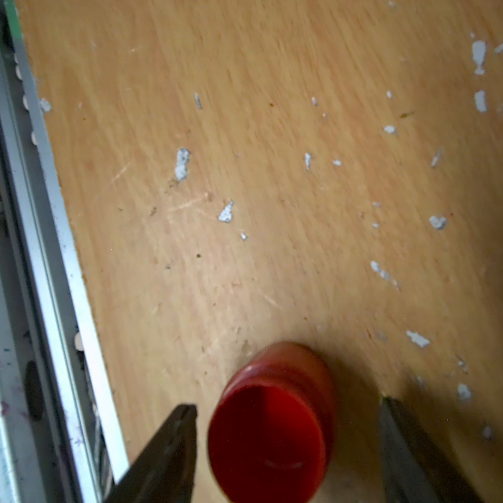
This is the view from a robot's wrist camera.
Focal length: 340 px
Work out how much the end effector should move sideways and vertically to point at the small red paint jar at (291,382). -> 0.3 cm right, then 1.7 cm up.
